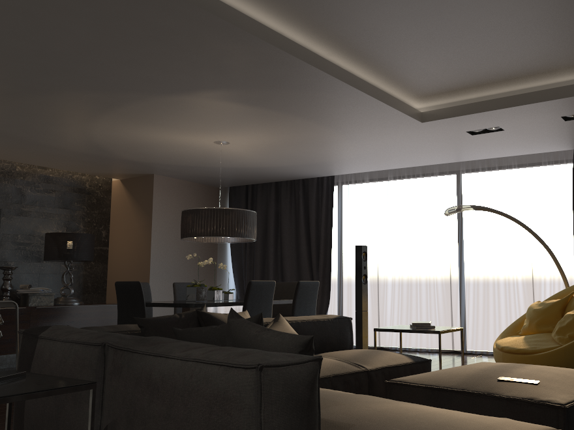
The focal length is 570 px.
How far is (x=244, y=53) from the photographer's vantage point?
13.2 ft

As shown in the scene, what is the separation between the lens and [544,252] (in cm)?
686

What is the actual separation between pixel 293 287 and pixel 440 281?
82.7 inches

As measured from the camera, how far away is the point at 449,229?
25.2 ft

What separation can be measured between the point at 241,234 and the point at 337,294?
2.91 metres

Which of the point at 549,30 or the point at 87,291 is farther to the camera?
the point at 87,291

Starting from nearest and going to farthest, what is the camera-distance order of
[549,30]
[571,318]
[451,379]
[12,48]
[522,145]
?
[451,379] < [549,30] < [12,48] < [571,318] < [522,145]

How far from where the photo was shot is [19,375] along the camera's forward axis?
7.89 ft

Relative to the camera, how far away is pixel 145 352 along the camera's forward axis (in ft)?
7.55

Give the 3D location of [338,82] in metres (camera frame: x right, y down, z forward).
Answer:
(0.41, -1.04, 4.50)

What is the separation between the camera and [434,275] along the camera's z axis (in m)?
7.76

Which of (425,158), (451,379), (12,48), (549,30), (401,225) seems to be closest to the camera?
(451,379)

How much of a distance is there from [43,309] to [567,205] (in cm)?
657

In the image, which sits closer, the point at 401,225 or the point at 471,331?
the point at 471,331

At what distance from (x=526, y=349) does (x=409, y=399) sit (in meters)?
2.07

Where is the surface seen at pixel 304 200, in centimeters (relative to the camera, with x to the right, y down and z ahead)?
(27, -23, 887)

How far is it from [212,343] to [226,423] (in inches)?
29.2

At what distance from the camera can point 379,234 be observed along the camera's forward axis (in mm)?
8261

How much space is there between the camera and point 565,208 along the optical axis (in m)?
6.81

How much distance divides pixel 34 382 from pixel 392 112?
12.6 feet

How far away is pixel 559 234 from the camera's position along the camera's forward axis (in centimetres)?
688

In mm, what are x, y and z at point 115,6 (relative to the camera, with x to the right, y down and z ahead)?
(-964, -1191, 3438)
